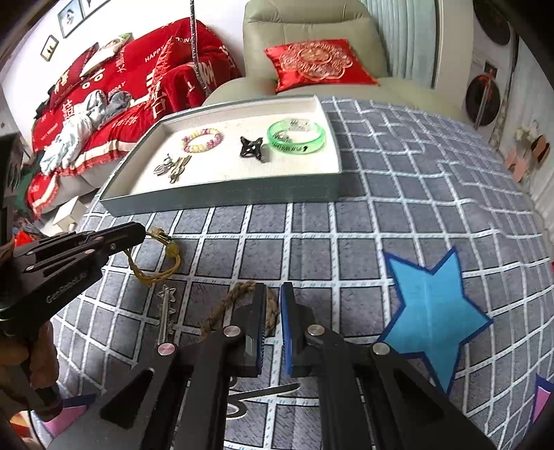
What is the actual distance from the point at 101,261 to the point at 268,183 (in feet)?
0.470

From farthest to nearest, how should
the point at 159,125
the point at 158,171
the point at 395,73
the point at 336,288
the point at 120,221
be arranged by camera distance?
the point at 395,73
the point at 159,125
the point at 158,171
the point at 120,221
the point at 336,288

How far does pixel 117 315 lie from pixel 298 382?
0.171 meters

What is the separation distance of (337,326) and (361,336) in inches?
0.76

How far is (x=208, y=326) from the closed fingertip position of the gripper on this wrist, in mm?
58

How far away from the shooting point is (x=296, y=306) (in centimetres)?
9.7

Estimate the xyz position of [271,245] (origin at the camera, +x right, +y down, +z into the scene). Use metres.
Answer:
(0.001, 0.007, 0.177)

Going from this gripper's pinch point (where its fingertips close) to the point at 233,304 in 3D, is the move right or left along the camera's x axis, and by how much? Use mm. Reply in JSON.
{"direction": "left", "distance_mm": 29}

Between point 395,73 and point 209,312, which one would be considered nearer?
point 209,312

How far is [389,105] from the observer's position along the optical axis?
31.8cm

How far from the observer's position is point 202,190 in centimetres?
19.0

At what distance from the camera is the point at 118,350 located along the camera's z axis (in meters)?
0.136

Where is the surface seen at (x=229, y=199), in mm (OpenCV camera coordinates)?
(-40, -36, 200)

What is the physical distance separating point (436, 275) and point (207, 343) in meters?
0.177

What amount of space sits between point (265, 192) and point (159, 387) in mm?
170

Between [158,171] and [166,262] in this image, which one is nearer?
[166,262]

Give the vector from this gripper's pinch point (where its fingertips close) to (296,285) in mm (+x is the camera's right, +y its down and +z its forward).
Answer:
(18, 0, 26)

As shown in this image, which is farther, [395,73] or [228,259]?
[395,73]

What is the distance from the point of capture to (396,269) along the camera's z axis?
0.488 ft

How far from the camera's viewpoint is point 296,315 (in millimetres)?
90

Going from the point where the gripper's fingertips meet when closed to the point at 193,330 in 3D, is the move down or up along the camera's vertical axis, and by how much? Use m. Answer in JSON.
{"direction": "down", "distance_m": 0.035}

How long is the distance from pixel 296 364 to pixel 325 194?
0.153 meters

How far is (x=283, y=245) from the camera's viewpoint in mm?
176

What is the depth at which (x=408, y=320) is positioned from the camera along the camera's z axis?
0.125 m

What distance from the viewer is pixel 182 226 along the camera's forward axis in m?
0.204

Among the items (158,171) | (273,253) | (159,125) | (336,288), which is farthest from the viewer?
(159,125)

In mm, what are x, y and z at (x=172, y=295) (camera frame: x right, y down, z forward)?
(-83, 49, 161)
